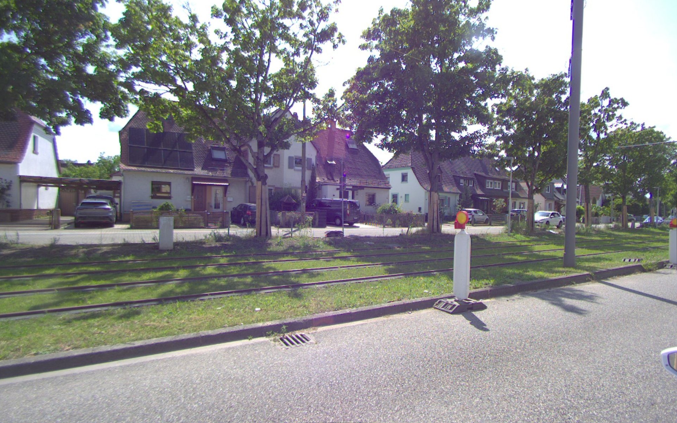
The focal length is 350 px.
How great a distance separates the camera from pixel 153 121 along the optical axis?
1499 cm

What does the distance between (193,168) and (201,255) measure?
17726 millimetres

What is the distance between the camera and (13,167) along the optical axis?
825 inches

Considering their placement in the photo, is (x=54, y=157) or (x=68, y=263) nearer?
(x=68, y=263)

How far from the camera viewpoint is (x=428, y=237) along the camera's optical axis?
17158mm

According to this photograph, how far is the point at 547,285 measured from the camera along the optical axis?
24.2 feet

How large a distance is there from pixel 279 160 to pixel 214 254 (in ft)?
65.0

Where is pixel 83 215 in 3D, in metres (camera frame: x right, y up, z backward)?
(-13.39, -0.18, -18.38)

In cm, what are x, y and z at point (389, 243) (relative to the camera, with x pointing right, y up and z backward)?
(215, -129, -1470)

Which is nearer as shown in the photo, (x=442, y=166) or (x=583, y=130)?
(x=583, y=130)

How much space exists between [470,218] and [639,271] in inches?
987

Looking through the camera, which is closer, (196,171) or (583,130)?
(196,171)

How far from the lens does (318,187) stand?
102 feet

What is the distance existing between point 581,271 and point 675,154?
47364 millimetres

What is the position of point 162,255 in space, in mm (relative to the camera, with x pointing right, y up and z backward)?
(-5129, -1224, -10154)

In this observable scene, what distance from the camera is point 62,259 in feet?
29.7

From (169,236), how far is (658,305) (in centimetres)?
1218

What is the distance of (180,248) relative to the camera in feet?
36.4

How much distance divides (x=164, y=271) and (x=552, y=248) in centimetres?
1439

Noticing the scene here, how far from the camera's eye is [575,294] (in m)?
6.52

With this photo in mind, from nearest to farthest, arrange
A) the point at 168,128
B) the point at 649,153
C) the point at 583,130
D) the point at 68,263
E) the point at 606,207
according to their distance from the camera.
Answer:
1. the point at 68,263
2. the point at 168,128
3. the point at 583,130
4. the point at 649,153
5. the point at 606,207

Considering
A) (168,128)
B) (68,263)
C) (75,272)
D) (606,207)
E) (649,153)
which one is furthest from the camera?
(606,207)

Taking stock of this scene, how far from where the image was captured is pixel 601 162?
39.0 metres
